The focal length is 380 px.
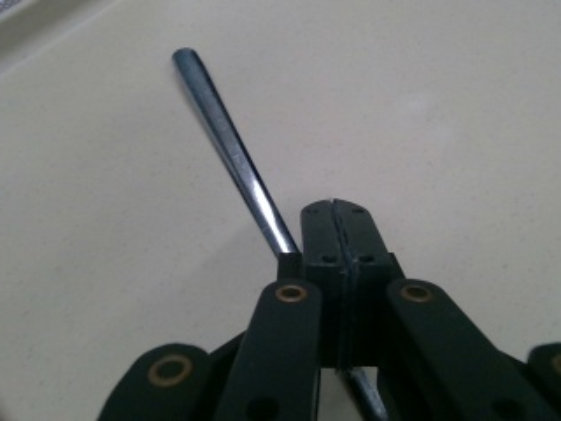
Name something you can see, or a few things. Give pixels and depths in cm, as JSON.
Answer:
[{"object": "beige tray", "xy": [488, 132], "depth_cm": 13.2}, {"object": "thin metal utensil handle", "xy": [227, 148], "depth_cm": 12.8}]

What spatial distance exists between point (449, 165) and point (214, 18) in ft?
0.348

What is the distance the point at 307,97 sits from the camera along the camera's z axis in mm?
137

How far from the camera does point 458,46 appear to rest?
0.483ft

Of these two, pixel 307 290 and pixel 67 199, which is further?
pixel 67 199

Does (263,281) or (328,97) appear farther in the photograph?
(328,97)

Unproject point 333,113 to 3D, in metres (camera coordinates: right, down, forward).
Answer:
(0.019, -0.035, 0.135)

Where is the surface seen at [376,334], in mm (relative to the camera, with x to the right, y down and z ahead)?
(20, 26, 78)

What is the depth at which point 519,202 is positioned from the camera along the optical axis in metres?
0.122

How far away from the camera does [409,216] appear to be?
0.120 metres

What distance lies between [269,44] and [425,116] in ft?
0.212

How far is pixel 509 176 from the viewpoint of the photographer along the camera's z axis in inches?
4.95

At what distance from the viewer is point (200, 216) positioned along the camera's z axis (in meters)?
0.119

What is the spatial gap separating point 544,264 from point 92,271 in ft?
0.449

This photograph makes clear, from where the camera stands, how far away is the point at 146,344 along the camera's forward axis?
105 millimetres

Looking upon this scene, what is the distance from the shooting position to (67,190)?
0.123 meters

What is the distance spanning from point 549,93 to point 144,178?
150mm

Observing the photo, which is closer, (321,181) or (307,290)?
(307,290)
